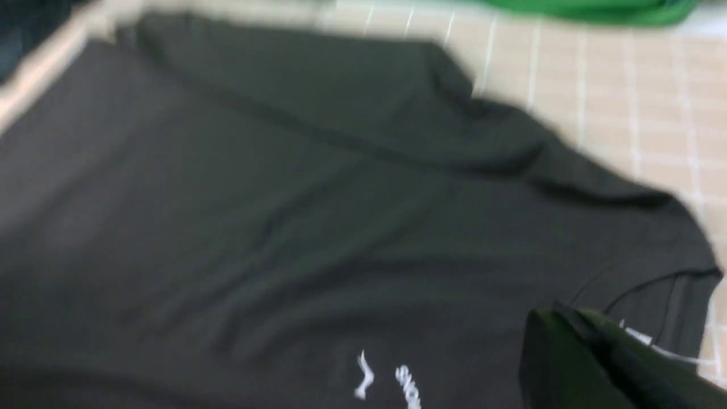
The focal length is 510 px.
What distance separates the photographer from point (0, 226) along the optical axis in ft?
1.32

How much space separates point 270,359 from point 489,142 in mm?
247

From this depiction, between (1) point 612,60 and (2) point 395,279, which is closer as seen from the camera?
(2) point 395,279

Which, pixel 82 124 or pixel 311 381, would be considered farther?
pixel 82 124

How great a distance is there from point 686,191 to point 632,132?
0.07 meters

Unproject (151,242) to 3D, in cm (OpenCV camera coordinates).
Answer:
(-17.1, 2.2, 39.7)

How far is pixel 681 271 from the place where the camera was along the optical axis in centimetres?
35.5

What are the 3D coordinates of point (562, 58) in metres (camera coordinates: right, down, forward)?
(0.184, -0.152, 0.507)

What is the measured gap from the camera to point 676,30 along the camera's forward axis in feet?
1.70

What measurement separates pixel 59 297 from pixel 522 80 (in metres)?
0.43

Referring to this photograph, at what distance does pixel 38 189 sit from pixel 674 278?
1.618ft

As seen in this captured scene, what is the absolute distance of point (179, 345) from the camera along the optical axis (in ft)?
1.13

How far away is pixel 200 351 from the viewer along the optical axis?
0.34 metres

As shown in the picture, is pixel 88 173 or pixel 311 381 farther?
pixel 88 173

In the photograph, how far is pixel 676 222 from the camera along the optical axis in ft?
1.24

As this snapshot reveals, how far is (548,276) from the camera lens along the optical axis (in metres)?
0.36

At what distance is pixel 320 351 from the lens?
1.119 ft

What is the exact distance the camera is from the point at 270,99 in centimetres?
48.3

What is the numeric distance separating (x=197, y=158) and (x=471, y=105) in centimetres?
24.6

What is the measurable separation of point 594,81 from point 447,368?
0.31 metres

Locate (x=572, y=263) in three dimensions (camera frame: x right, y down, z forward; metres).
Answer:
(0.141, 0.035, 0.369)
